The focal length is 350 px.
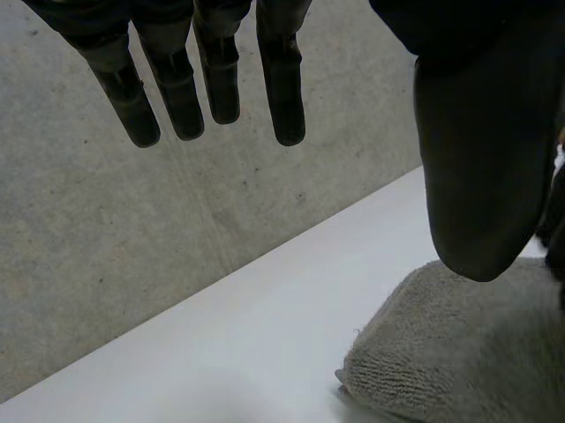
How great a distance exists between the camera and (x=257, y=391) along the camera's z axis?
13.66 inches

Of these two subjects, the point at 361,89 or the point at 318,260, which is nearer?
the point at 318,260

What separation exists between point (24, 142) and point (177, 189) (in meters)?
0.235

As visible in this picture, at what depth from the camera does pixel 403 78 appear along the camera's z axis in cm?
93.8

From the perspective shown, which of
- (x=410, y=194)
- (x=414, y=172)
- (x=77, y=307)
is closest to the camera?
(x=77, y=307)

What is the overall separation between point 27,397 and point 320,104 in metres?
0.750

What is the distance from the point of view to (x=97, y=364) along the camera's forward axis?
1.693 feet

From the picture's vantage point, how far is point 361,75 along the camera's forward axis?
33.87 inches

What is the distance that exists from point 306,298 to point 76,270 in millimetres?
370

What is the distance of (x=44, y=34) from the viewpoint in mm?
523

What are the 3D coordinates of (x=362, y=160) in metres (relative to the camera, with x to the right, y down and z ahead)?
(0.197, -0.134, 0.865)

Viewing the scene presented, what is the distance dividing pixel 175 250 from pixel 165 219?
59mm

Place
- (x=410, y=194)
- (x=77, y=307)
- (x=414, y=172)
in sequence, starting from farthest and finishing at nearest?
1. (x=414, y=172)
2. (x=410, y=194)
3. (x=77, y=307)

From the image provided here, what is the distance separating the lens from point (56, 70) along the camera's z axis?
532mm

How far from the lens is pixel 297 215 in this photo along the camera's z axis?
0.768 metres

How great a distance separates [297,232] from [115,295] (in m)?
0.377

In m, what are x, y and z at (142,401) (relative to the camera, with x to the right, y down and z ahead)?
(-0.162, 0.216, 0.395)

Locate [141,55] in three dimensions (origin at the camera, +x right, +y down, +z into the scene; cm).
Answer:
(-24.6, -27.7, 59.6)

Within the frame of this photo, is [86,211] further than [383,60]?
No

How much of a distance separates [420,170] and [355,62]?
1.086 feet

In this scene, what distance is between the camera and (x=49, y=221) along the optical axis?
532 mm

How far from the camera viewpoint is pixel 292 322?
0.447m
